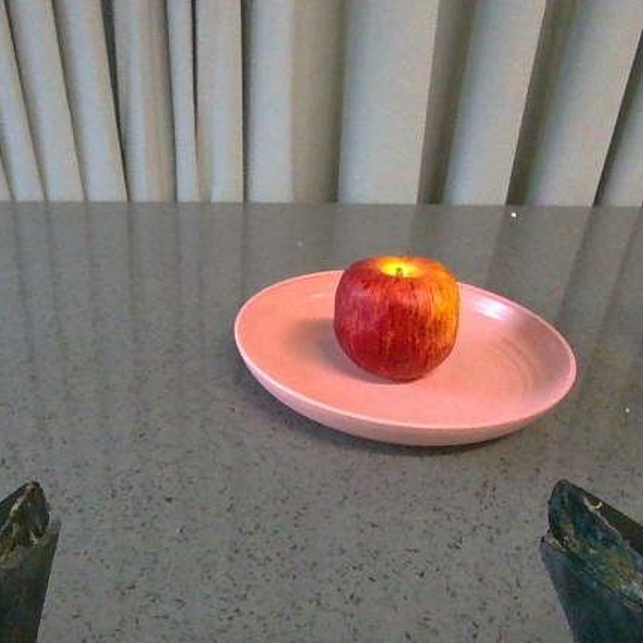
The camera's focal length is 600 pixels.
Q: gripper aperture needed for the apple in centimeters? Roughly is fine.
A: 7
